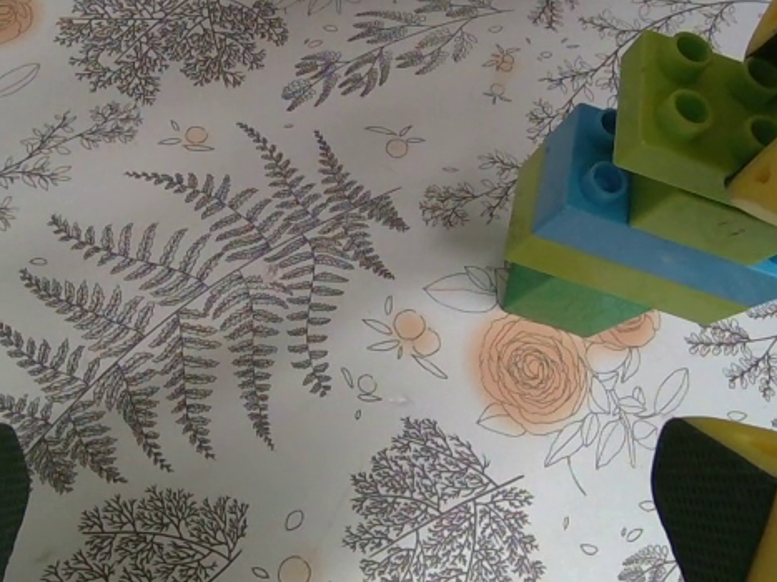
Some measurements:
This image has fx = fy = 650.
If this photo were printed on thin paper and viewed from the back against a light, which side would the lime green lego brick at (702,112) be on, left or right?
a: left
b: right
a

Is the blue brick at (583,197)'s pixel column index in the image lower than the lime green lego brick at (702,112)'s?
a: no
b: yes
b

